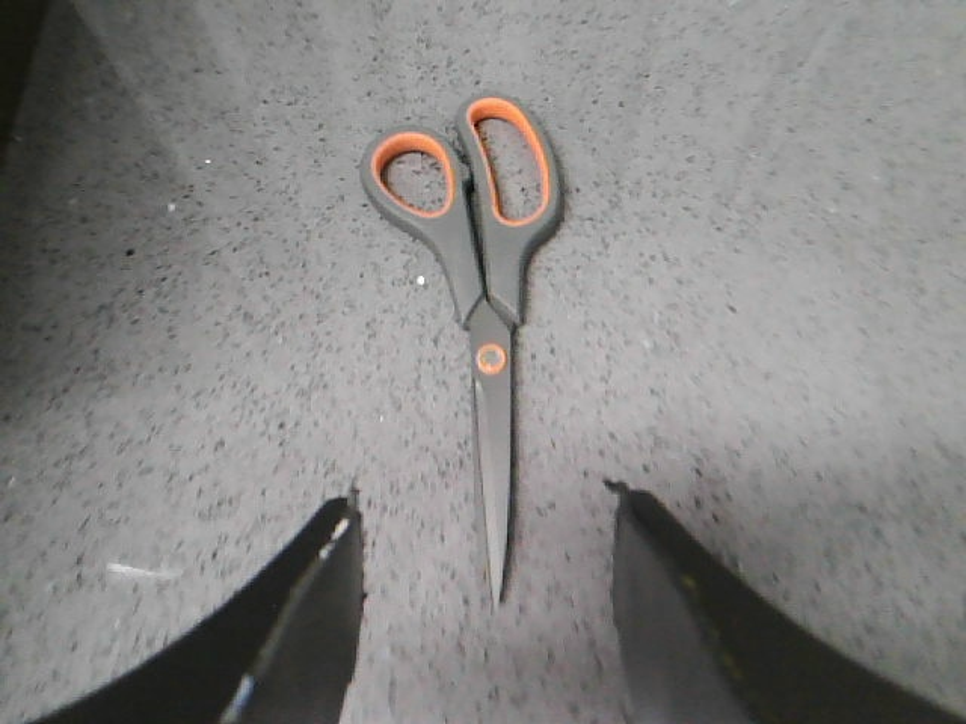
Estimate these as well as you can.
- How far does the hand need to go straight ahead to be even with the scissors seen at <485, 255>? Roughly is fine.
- 18 cm
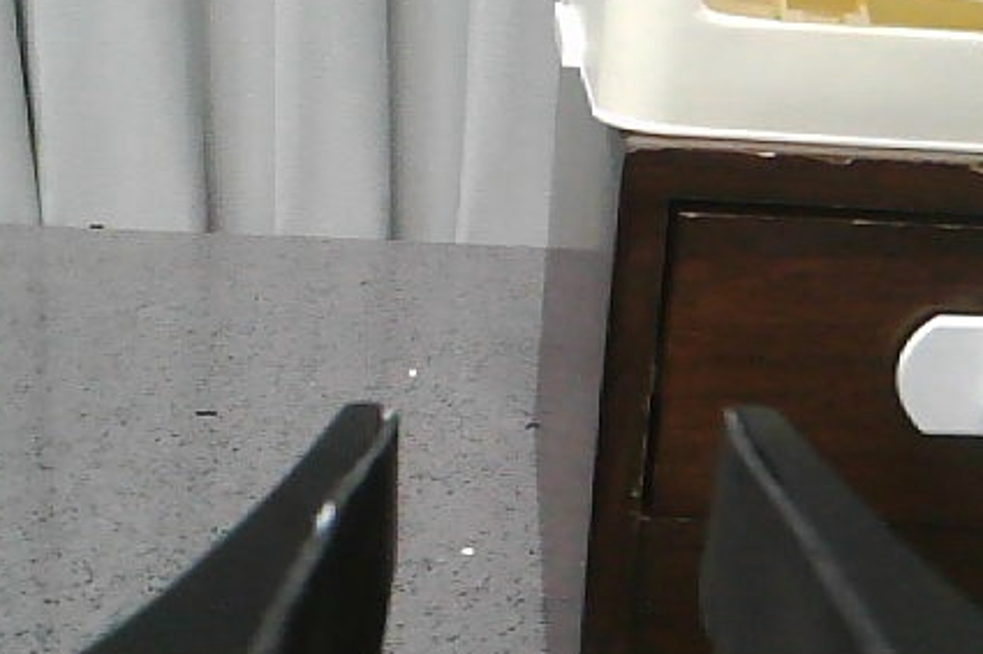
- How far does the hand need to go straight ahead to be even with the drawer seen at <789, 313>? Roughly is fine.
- 14 cm
